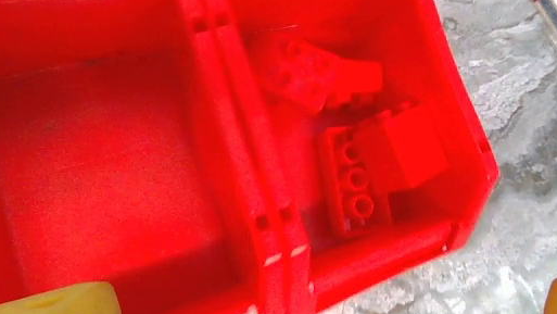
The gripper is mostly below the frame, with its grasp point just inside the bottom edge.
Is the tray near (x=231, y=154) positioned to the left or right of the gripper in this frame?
left
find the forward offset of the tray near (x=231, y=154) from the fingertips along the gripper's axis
89 millimetres
